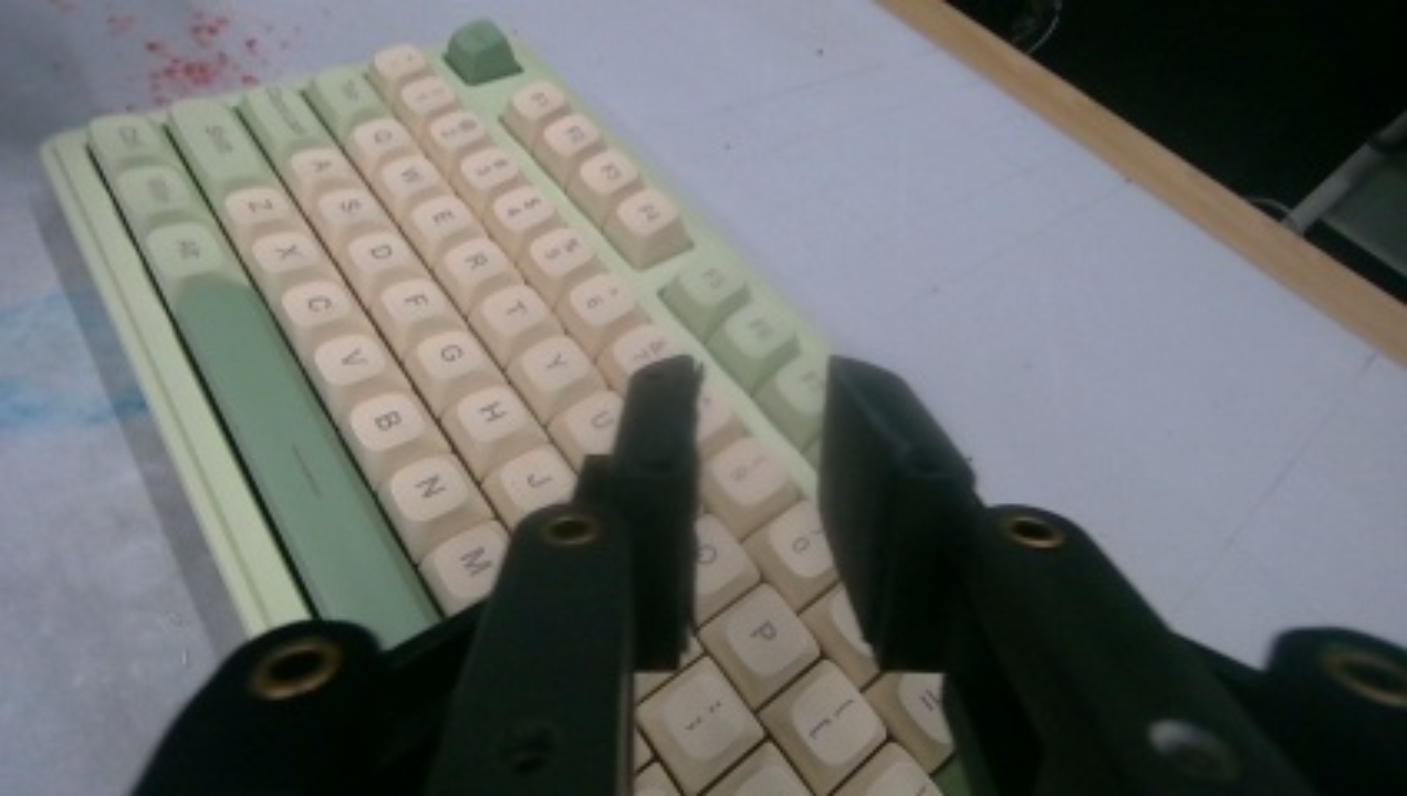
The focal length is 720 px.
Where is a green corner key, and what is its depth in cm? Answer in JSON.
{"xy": [482, 51], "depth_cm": 22.7}
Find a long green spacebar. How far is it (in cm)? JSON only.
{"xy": [273, 449], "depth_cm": 14.4}
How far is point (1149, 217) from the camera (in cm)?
31.7
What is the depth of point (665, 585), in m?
0.080
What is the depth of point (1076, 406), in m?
0.238
